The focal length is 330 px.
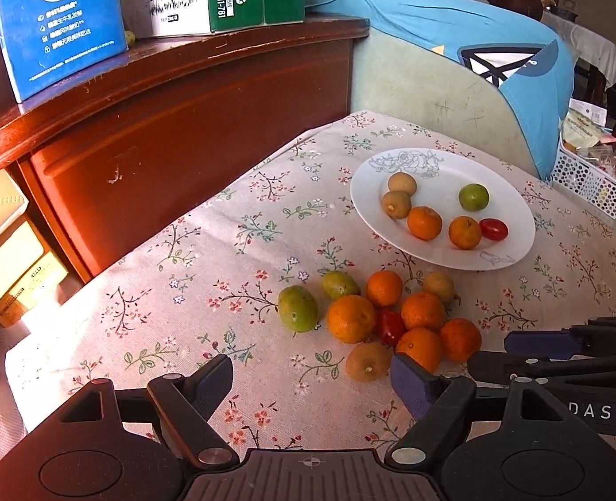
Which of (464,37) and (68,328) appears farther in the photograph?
(464,37)

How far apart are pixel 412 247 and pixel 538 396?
0.679 feet

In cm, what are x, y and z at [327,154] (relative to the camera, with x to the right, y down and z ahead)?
(2.4, -12.0, 39.9)

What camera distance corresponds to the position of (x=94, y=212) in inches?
10.00

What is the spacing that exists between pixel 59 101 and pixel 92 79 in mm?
30

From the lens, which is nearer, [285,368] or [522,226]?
[285,368]

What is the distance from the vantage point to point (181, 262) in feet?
0.92

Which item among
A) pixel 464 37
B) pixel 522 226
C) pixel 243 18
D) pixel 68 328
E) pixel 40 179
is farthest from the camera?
pixel 464 37

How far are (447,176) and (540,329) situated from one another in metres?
0.21

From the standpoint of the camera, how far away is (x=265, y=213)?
32.8 centimetres

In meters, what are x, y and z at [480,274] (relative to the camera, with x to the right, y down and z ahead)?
(0.154, 0.019, 0.266)

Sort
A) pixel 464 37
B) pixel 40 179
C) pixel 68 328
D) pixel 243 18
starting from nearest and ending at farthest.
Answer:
pixel 40 179
pixel 68 328
pixel 243 18
pixel 464 37

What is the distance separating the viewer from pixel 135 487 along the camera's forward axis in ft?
0.14

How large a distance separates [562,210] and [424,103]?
0.808 feet

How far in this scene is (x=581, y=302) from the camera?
0.781 feet

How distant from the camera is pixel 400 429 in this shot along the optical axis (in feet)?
0.58

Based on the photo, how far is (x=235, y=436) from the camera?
0.18 meters

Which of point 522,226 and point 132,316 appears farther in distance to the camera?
point 522,226

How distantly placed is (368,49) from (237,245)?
1.209 ft

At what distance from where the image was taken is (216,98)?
0.998 feet

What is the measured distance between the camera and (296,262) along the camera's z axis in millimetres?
280

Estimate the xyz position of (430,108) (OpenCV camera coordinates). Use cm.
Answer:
(17.7, -21.2, 43.0)

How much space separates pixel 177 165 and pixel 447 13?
388 mm
